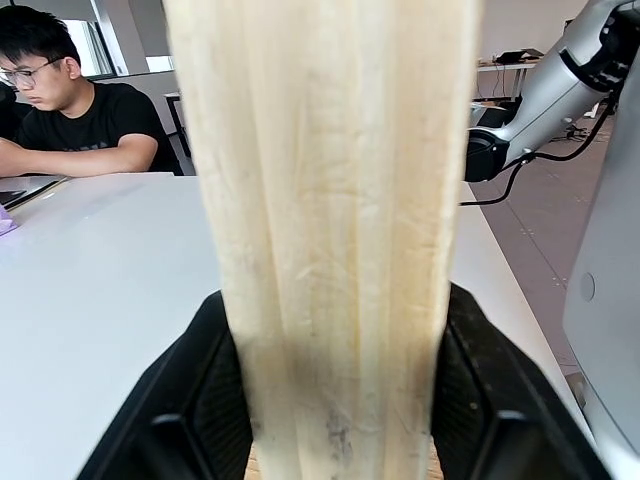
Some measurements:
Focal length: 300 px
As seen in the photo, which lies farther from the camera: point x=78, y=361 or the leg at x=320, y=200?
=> Point x=78, y=361
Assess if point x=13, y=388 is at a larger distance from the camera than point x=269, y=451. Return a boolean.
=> True
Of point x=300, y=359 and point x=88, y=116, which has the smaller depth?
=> Point x=300, y=359
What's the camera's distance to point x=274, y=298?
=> Approximately 2.4 inches
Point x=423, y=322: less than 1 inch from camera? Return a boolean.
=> False
